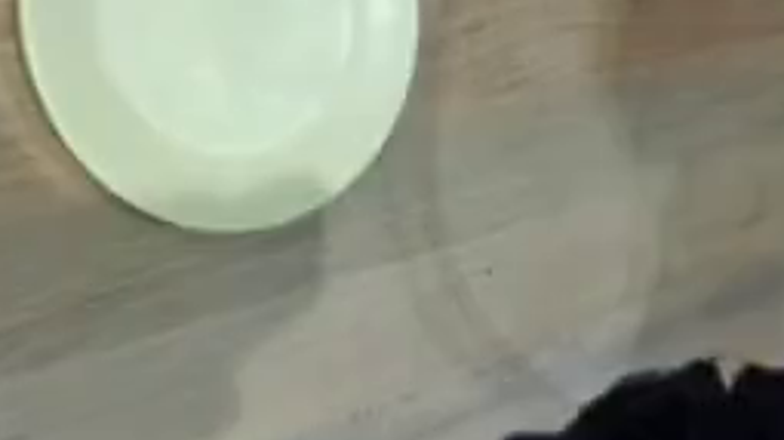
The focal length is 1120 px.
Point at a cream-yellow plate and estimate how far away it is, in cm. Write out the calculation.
Location: (216, 7)
Endpoints: (19, 7), (416, 7)
Size in the image = 416 - 19 = 397 px
Real size ~ 11.3 cm
Depth = focal length * real size / size in the image = 1120 * 11.3 / 397 = 31.9 cm
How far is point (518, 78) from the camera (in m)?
0.374
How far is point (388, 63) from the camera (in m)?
0.332
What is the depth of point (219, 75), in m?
0.304
